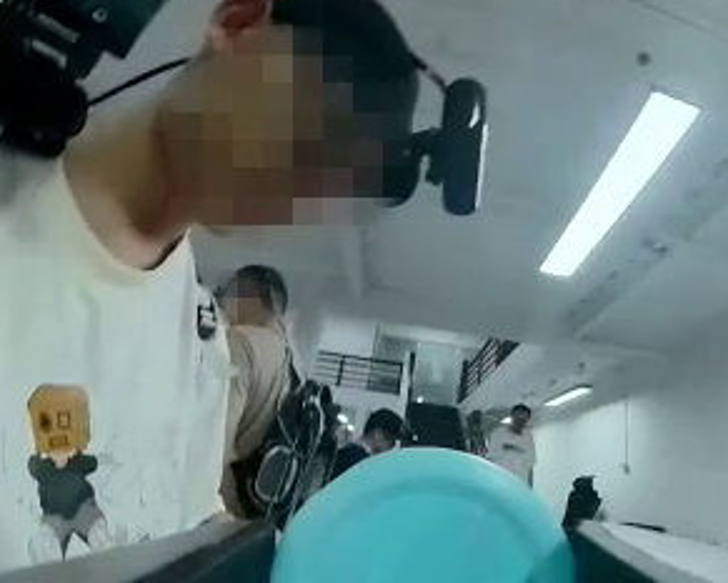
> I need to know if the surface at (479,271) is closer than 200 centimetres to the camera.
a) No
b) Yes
a) No
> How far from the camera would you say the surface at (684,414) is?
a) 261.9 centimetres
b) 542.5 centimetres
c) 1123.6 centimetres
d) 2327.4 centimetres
a) 261.9 centimetres
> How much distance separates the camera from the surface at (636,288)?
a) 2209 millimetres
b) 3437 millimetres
a) 2209 millimetres
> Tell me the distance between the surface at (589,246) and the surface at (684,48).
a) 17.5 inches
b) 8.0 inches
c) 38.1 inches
c) 38.1 inches
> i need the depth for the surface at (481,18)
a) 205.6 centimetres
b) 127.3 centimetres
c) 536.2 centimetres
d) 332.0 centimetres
b) 127.3 centimetres
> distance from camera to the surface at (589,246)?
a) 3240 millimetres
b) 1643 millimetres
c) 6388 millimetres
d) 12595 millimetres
b) 1643 millimetres
